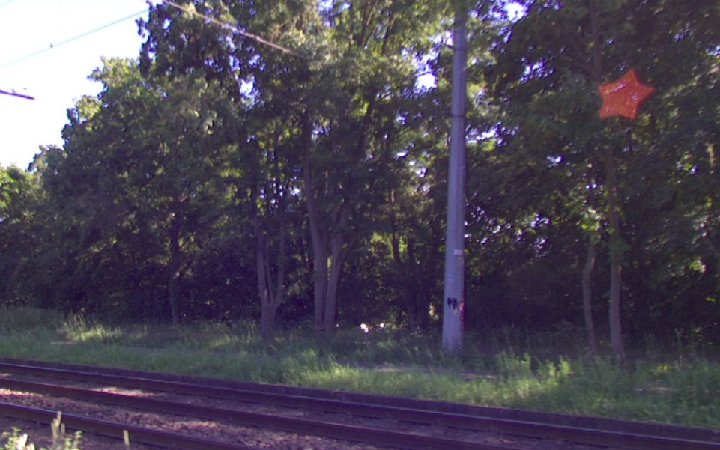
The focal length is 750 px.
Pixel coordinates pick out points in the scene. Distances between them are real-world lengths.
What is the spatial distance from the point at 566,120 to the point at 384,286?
618 inches

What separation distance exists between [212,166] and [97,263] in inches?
552

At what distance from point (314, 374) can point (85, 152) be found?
21.2 metres

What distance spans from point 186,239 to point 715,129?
25.2 metres

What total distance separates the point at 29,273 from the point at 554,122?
112ft

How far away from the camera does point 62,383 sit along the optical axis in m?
13.0

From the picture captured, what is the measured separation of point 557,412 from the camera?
931 centimetres

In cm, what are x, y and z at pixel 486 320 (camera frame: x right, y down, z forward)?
(401, 306, 2508)

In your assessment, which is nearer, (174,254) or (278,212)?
(278,212)

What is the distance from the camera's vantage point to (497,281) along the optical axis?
28496mm

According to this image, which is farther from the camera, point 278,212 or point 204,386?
point 278,212

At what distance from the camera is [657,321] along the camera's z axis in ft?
74.1

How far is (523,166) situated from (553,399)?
934 cm

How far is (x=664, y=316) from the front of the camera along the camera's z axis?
22.8 metres

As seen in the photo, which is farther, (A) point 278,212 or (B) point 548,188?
(A) point 278,212

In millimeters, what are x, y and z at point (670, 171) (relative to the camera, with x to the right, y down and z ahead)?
(5841, -941, 15517)

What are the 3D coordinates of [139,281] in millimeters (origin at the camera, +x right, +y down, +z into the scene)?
(-10247, 2510, 33730)

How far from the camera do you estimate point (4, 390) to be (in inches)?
451

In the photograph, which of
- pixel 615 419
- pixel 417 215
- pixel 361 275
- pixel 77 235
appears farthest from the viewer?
pixel 77 235

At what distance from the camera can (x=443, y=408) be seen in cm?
983

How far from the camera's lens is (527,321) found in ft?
80.7

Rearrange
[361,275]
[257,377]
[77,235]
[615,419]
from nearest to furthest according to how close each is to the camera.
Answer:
1. [615,419]
2. [257,377]
3. [361,275]
4. [77,235]

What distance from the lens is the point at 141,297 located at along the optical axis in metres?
35.3
